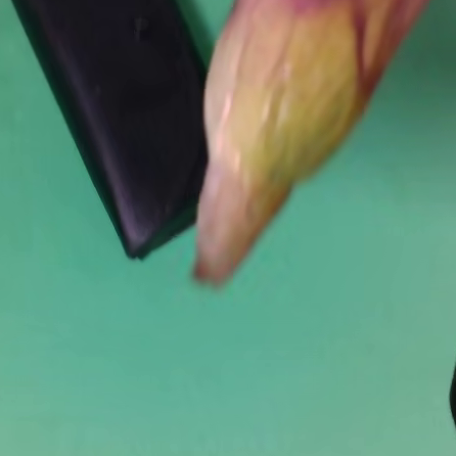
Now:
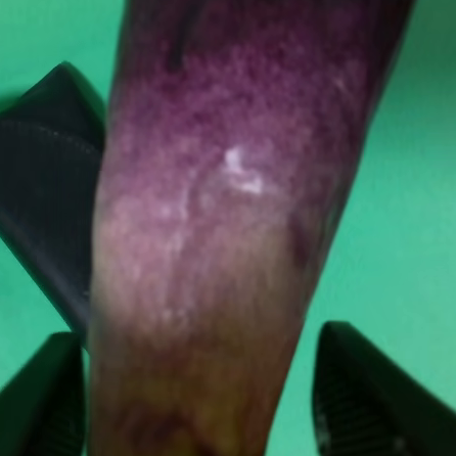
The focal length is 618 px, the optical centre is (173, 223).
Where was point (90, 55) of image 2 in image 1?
out of view
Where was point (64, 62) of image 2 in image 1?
out of view
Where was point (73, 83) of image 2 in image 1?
out of view
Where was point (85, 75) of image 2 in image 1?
out of view
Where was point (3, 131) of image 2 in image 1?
out of view
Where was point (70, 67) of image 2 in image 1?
out of view
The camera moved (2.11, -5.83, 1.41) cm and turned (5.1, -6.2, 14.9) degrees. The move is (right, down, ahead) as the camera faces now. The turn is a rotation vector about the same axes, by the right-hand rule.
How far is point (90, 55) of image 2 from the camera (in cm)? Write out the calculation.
Same point in image 1: out of view, so can't triangulate
Depth ~ 16.9 cm
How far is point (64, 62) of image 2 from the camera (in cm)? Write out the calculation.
Same point in image 1: out of view, so can't triangulate
Depth ~ 16.9 cm
